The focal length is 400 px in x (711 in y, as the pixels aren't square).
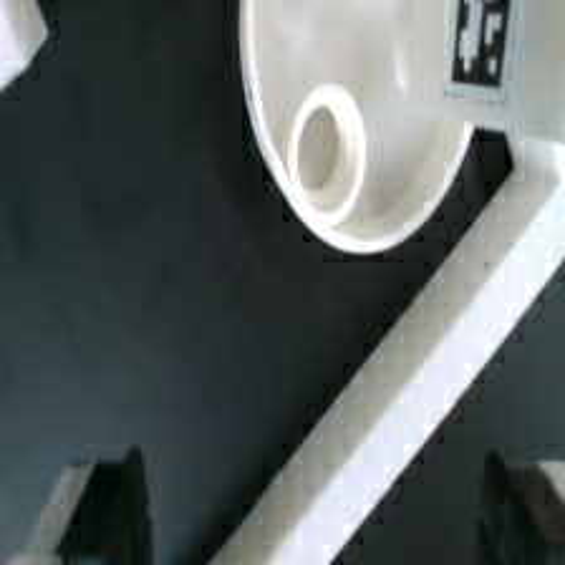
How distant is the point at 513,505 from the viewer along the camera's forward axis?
7.4cm

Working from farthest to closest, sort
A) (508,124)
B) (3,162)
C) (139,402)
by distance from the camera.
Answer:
1. (139,402)
2. (3,162)
3. (508,124)

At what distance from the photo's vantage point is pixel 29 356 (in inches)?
7.01

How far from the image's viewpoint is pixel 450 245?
0.21 m

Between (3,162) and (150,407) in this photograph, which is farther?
(150,407)

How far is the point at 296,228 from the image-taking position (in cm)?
19.3

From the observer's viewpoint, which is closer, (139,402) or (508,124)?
(508,124)

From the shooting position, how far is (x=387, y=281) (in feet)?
0.68

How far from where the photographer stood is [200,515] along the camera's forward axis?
206 millimetres

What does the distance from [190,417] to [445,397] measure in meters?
0.12

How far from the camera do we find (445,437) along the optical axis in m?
0.23

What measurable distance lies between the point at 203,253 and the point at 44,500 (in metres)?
0.10

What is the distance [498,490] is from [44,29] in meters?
0.18

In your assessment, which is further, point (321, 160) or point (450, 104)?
point (321, 160)

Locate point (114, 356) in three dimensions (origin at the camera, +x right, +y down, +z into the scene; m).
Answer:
(-0.080, 0.021, 0.185)

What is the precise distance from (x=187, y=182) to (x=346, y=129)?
72 millimetres

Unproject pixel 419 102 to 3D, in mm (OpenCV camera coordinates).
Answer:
(51, -38, 153)

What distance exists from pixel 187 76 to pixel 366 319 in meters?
0.11

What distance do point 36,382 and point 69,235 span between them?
4.2cm

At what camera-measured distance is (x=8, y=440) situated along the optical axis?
0.596 feet

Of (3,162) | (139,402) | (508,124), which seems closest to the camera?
(508,124)

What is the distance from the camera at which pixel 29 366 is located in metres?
0.18

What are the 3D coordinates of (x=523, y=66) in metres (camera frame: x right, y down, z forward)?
(0.069, -0.035, 0.116)
